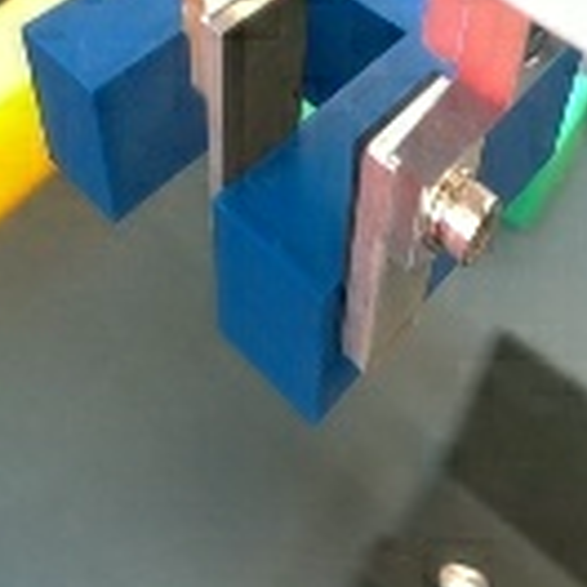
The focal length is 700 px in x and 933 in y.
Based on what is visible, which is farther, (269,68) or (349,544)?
(349,544)

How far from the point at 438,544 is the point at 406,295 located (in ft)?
0.323

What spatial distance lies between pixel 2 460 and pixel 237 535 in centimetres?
8.4

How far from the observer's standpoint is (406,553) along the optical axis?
0.215 m

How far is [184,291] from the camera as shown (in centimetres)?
27.3

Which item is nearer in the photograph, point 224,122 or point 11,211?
point 224,122

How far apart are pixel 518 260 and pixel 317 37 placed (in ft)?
0.389

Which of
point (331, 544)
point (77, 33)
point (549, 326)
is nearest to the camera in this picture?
point (77, 33)

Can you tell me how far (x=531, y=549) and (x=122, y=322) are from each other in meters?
0.157

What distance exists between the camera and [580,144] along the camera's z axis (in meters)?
0.326

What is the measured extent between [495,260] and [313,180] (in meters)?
0.150

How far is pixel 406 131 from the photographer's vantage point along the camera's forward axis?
0.405 ft

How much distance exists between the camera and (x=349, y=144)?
0.167m

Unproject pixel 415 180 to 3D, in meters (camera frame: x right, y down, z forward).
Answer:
(0.021, -0.014, 0.121)

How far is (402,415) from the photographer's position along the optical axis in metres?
0.248

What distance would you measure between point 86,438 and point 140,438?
0.019m

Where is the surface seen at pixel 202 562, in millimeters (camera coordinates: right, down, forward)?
(-29, 65, 217)

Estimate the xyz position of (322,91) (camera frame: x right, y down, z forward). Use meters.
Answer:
(0.009, -0.047, 0.225)

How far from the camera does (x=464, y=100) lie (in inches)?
4.82

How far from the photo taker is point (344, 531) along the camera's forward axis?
225 mm

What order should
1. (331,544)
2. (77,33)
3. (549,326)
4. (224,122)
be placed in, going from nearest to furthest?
(224,122), (77,33), (331,544), (549,326)

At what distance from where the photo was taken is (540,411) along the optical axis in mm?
215

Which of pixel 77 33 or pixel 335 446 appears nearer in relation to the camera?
pixel 77 33
